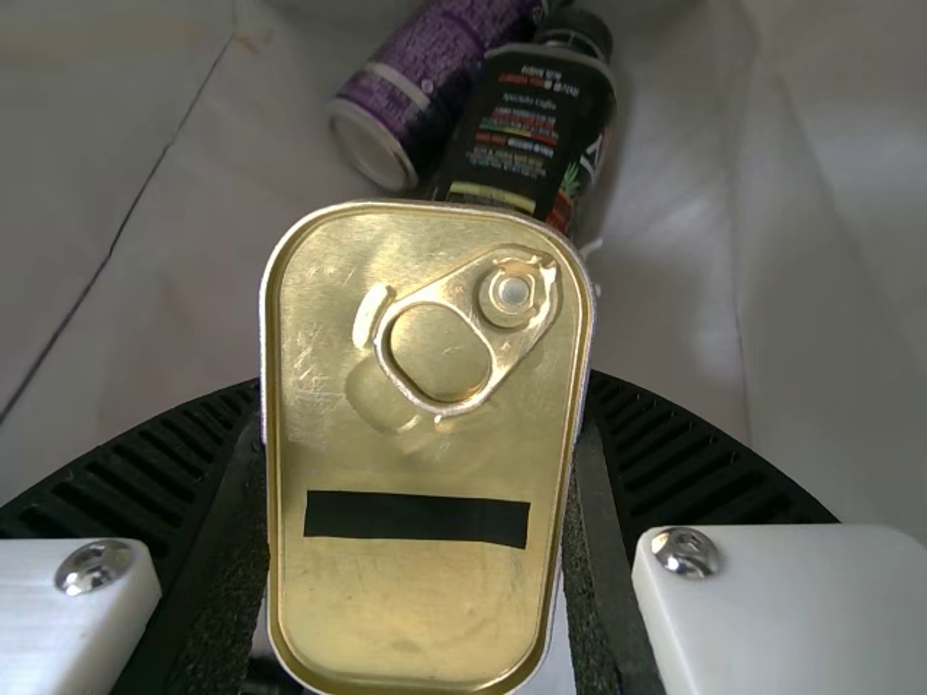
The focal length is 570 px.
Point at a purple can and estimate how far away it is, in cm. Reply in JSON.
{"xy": [428, 80], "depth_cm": 25.9}
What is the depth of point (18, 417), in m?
0.27
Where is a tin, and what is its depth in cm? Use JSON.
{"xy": [420, 594], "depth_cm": 10.1}
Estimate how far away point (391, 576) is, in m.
0.10
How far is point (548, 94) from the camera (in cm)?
23.8
